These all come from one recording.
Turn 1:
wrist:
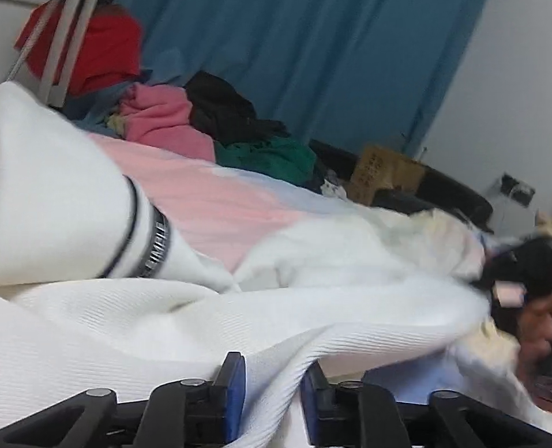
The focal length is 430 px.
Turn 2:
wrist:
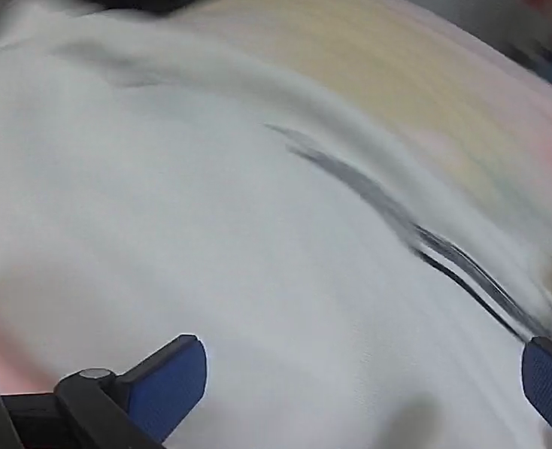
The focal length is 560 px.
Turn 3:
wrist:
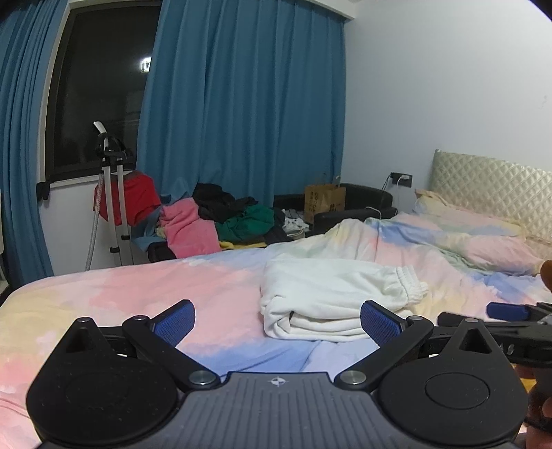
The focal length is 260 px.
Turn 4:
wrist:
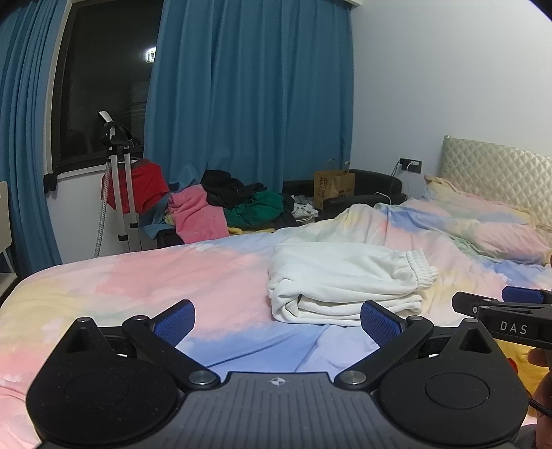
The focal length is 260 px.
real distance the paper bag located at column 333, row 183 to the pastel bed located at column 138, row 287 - 5 feet
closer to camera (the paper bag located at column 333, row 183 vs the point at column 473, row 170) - The point at column 473, row 170
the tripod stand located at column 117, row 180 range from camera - 3 feet
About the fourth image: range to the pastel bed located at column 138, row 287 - 2 feet
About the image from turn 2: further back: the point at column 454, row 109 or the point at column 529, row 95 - The point at column 529, row 95
